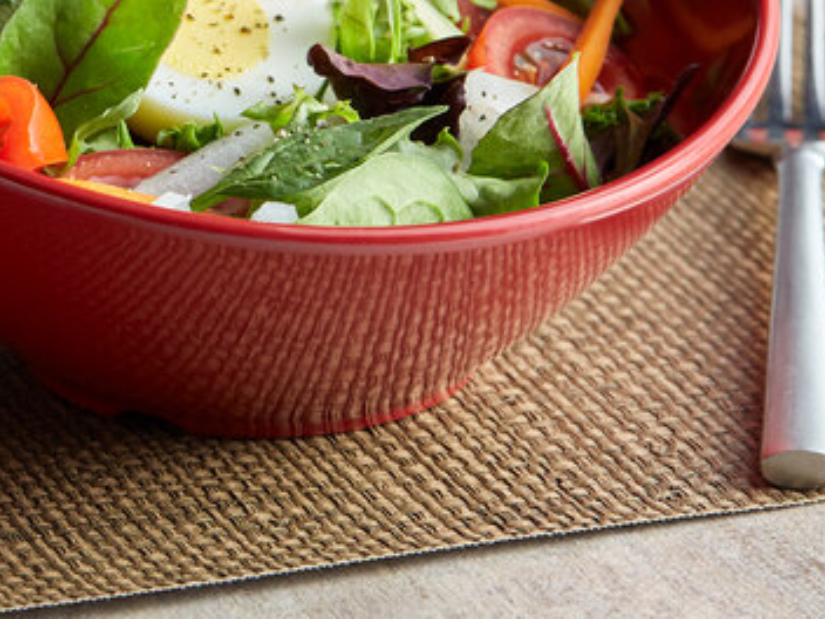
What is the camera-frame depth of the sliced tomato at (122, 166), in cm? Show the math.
Opposite edges: (69, 166), (170, 166)
Physical size parallel to the image plane ≈ 2.3 cm
Size in pixels = 170 − 69 = 101 px
Focal length ≈ 5660 px
Depth = focal length × physical size ÷ size in pixels = 5660 × 2.3 ÷ 101 = 128.9 cm
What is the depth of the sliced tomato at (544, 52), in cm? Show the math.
Opposite edges: (467, 56), (633, 76)
Physical size parallel to the image plane ≈ 3.9 cm
Size in pixels = √((633 − 467)² + (76 − 56)²) = 167 px
Depth = focal length × physical size ÷ size in pixels = 5660 × 3.9 ÷ 167 = 132.2 cm
